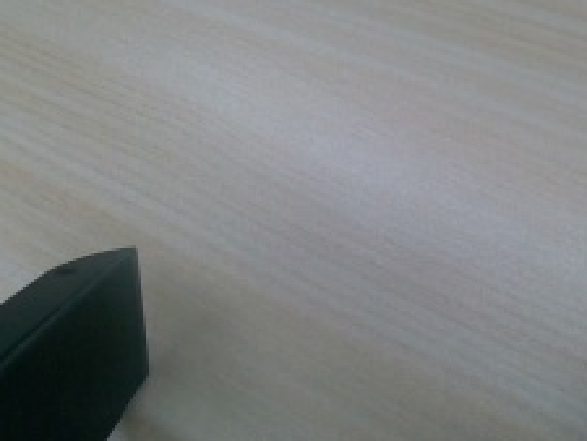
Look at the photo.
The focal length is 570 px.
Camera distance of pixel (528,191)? 10.7 cm
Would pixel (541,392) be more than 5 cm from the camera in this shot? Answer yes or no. yes
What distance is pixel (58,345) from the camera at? 6.6 cm
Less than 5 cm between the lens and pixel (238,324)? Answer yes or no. no
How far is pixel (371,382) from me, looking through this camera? 9.4 cm
